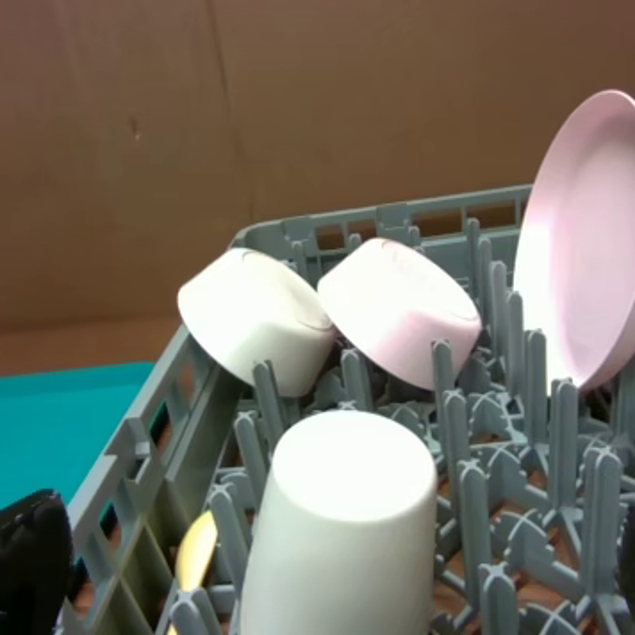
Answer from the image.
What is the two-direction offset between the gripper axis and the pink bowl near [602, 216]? right: 16.3 cm and down: 2.7 cm
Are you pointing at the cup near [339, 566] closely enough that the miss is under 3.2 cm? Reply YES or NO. NO
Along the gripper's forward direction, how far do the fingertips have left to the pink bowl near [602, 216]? 29.1 cm
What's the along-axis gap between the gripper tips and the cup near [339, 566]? 6.1 cm
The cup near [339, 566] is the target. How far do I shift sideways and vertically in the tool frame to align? left: 0.2 cm and down: 7.8 cm
